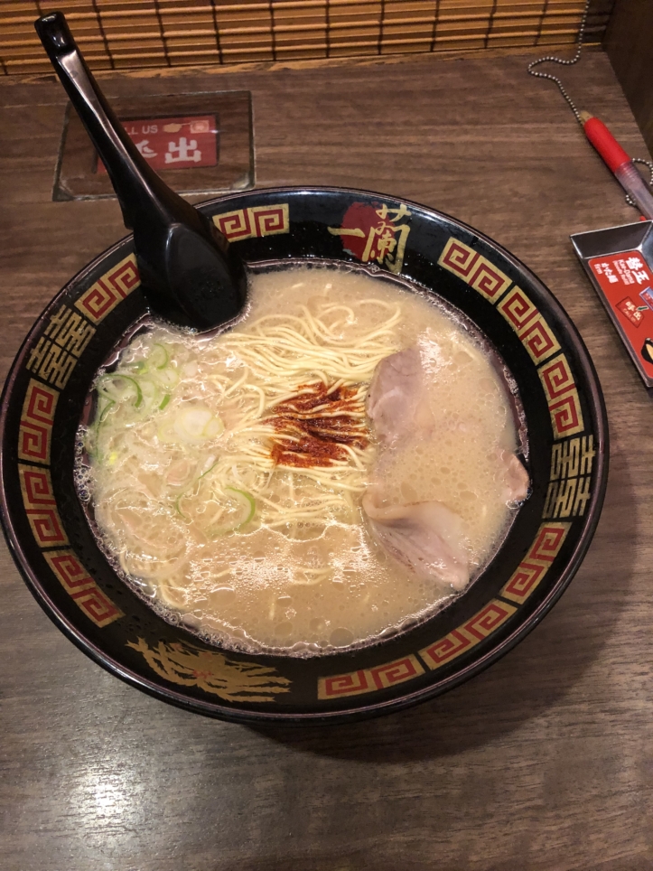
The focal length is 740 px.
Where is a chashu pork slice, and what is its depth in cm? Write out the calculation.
Location: (422, 538)
Edge pixels: (363, 498), (469, 571)
Apparent size = √((469 - 363)² + (571 - 498)²) = 129 px
Physical size ≈ 4.5 cm
Distance = focal length · physical size / apparent size = 740 · 4.5 / 129 = 25.8 cm
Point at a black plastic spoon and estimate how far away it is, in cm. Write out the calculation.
Location: (151, 207)
Edge pixels: (42, 20), (219, 323)
Apparent size = √((219 - 42)² + (323 - 20)²) = 351 px
Physical size ≈ 13.1 cm
Distance = focal length · physical size / apparent size = 740 · 13.1 / 351 = 27.6 cm
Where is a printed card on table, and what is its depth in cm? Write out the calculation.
Location: (174, 141)
Edge pixels: (97, 159), (217, 140)
Apparent size = √((217 - 97)² + (159 - 140)²) = 121 px
Physical size ≈ 6.1 cm
Distance = focal length · physical size / apparent size = 740 · 6.1 / 121 = 37.3 cm
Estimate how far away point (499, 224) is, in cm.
34.6
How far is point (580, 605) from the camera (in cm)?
26.2
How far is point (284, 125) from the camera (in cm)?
37.8
